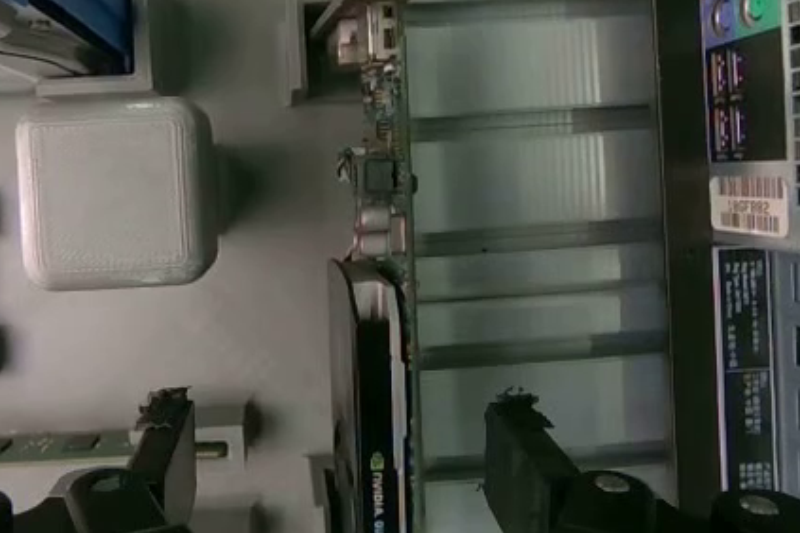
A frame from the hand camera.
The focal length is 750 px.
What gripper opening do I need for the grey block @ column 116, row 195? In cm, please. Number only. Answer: 3.0
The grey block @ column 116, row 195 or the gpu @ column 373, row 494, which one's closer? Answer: grey block
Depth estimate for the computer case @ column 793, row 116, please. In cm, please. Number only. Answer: 20.0
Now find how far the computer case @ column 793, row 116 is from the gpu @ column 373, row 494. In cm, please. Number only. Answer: 15.1
